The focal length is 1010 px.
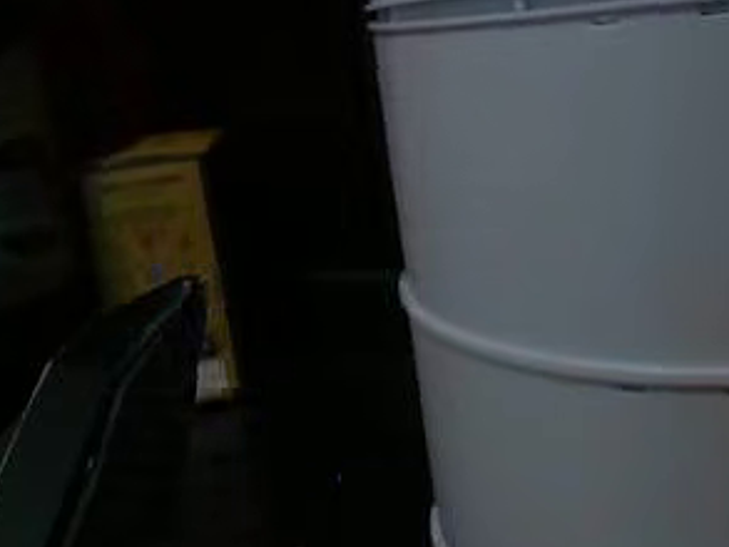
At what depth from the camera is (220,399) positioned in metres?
0.541

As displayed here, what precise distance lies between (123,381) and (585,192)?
18.7 centimetres

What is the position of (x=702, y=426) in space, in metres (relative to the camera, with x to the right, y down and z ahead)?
(0.084, 0.038, 0.251)

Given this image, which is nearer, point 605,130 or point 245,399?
point 605,130

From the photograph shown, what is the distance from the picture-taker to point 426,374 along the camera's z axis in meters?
0.333

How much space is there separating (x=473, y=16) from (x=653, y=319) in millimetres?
92

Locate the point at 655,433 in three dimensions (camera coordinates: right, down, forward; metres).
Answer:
(0.074, 0.041, 0.259)

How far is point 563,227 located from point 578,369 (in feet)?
0.124

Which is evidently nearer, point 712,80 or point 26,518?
point 26,518

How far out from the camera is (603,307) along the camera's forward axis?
258mm

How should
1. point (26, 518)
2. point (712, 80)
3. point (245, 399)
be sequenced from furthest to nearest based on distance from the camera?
1. point (245, 399)
2. point (712, 80)
3. point (26, 518)

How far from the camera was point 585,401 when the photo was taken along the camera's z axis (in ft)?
0.885

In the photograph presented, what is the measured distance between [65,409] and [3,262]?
43.5 cm

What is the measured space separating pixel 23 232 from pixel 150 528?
437 mm

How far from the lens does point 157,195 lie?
1.717 ft

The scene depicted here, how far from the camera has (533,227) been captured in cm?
26.9

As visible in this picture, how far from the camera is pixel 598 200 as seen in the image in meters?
0.252

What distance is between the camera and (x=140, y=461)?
0.087 metres

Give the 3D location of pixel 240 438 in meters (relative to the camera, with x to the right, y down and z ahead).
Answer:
(-0.060, 0.079, 0.502)

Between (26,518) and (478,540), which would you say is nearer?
(26,518)

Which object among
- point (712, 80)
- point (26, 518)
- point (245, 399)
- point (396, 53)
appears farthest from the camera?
point (245, 399)

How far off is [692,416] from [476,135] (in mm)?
93

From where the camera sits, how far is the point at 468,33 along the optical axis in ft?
0.883
